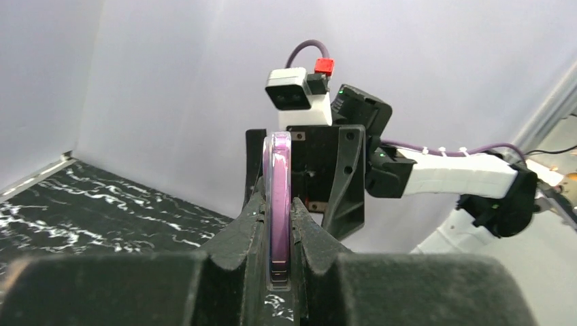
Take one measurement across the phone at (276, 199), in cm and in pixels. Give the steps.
Real size ≈ 6.9 cm
Endpoints: (276, 132), (278, 290)
Size in pixels = √((278 − 276)² + (290 − 132)²) = 158 px
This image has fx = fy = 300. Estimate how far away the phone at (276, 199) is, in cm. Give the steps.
Distance from the camera = focal length × real size / size in pixels = 300 × 6.9 / 158 = 13.1 cm
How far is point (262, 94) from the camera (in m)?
0.72
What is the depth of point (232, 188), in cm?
80.9
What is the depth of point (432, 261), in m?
0.03
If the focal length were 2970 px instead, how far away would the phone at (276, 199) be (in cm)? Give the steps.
Distance from the camera = focal length × real size / size in pixels = 2970 × 6.9 / 158 = 129.7 cm
